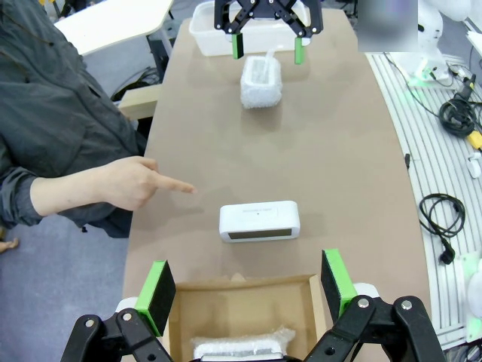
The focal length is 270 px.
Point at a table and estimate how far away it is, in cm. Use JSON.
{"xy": [437, 219], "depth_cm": 59.3}
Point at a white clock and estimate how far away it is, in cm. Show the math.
Location: (258, 221)
Edges: (219, 224), (299, 219)
Size in the image = √((299 - 219)² + (224 - 219)²) = 80 px
True size ≈ 13.2 cm
Distance from the camera = focal length · true size / size in the image = 270 · 13.2 / 80 = 44.5 cm
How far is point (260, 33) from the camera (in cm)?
66.0
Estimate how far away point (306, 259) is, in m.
0.48
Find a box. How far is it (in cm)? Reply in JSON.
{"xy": [248, 317], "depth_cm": 44.3}
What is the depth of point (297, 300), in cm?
44.6
